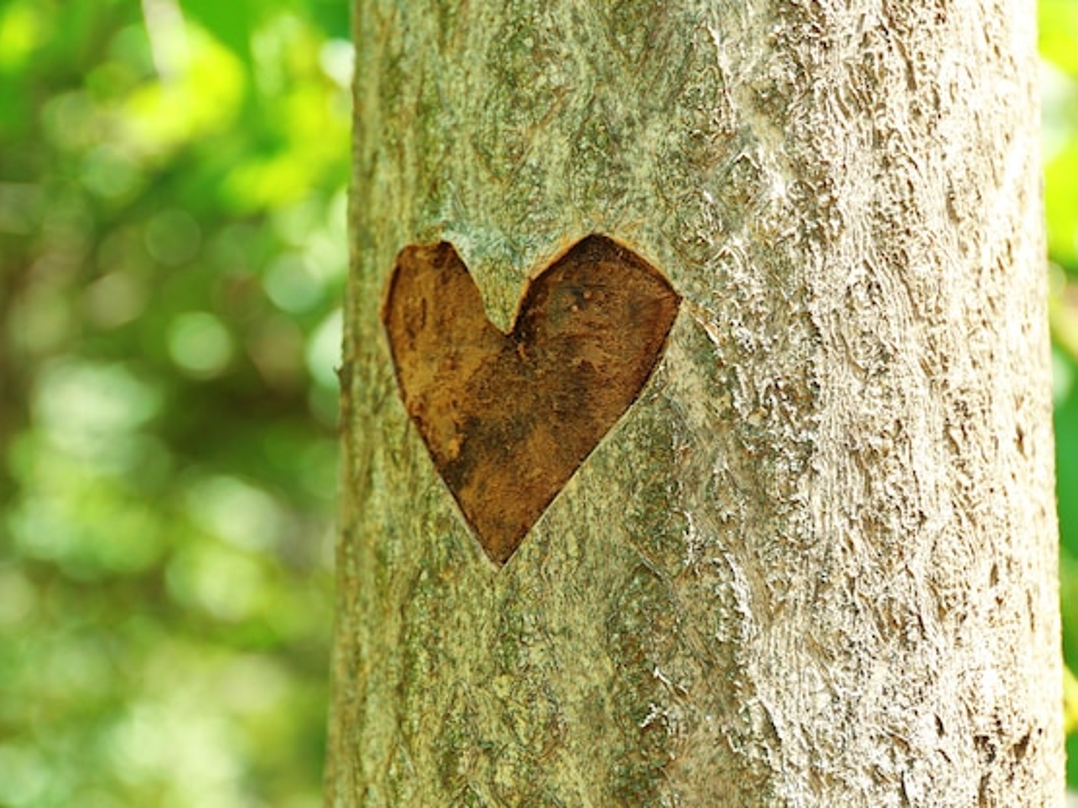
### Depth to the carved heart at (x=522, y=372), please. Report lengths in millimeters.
about 608 mm

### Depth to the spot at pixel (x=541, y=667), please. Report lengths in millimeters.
about 591 mm

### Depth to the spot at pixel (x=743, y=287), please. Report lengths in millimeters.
about 583 mm

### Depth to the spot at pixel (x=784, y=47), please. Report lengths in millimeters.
about 589 mm

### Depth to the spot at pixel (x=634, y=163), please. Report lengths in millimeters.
about 590 mm

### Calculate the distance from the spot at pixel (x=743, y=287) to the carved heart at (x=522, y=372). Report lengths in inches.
about 2.9 in

